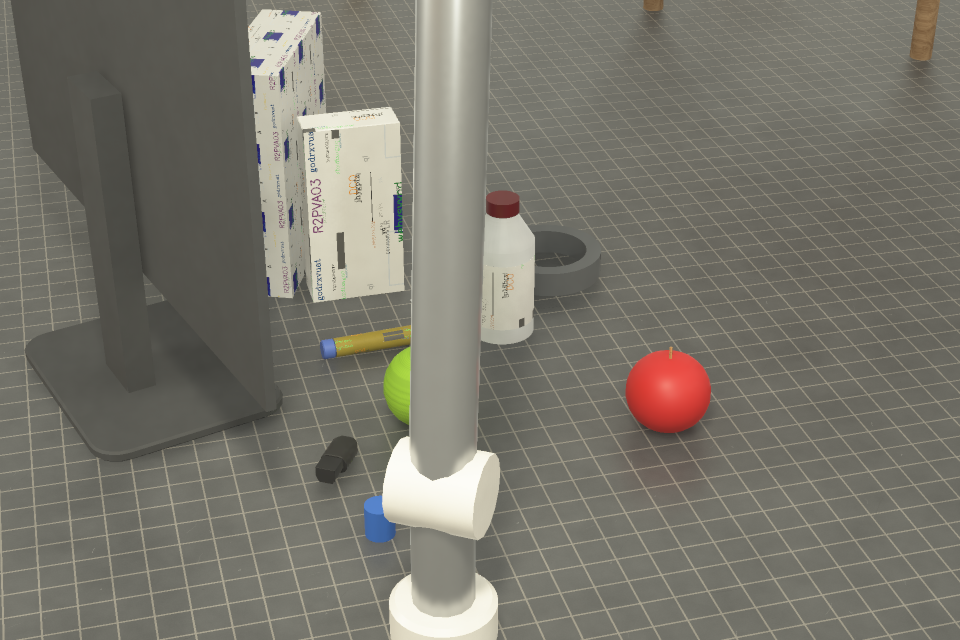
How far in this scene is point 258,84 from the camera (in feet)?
4.72

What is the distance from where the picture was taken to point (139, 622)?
1.15 meters

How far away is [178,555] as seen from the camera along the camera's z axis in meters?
1.21

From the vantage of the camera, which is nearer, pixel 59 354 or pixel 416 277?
pixel 416 277

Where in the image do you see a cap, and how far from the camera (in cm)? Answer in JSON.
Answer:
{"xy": [377, 522], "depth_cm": 121.3}

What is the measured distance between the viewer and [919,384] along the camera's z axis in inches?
55.75

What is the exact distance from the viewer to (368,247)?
152.6 centimetres

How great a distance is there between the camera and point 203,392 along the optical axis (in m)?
1.39

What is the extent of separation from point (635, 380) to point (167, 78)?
45.0 cm

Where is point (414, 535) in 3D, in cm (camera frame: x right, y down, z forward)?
(-4.4, 14.3, 107.5)

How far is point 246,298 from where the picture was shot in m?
1.14

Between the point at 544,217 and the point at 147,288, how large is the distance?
1.375ft

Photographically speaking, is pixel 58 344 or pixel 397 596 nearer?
pixel 397 596

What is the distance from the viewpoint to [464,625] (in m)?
1.09

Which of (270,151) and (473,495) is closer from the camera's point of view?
(473,495)

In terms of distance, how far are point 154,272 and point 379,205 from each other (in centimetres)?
26.6

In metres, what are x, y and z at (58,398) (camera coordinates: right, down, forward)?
(-0.360, 0.067, 1.380)

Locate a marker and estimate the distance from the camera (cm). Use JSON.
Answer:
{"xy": [365, 342], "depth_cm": 145.2}

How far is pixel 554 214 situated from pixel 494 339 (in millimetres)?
272
